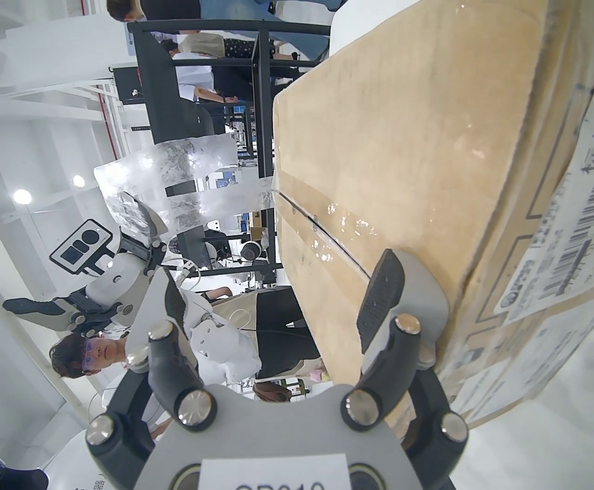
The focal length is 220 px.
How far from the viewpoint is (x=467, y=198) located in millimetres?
69

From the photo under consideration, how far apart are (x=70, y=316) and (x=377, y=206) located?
25.9 cm

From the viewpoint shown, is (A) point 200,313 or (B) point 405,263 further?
(A) point 200,313

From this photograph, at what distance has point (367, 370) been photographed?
0.217 feet

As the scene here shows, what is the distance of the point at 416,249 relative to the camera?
93mm

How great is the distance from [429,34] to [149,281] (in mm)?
281

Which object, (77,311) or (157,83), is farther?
(157,83)

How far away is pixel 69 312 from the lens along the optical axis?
18.8 centimetres

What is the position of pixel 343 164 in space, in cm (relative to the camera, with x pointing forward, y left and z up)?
(14.3, -3.4, 5.0)

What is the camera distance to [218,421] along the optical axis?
2.18 inches

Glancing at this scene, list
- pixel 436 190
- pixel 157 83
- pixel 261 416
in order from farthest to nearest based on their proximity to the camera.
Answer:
1. pixel 157 83
2. pixel 436 190
3. pixel 261 416

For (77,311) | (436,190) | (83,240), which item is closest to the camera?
(436,190)

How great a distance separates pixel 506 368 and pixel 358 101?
16.2cm

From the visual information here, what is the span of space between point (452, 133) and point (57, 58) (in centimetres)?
414.0

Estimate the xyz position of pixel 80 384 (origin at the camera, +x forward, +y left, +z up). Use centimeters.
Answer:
(273.8, 270.3, -182.2)

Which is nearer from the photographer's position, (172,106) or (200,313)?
(200,313)

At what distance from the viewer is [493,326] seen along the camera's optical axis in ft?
0.273

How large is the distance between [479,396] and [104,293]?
0.303 m

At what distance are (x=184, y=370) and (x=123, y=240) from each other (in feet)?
0.712

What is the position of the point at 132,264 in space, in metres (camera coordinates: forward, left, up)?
(0.228, 0.161, -0.022)

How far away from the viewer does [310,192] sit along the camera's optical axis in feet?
0.675

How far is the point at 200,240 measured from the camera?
0.984 metres

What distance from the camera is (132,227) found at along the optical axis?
0.218 meters
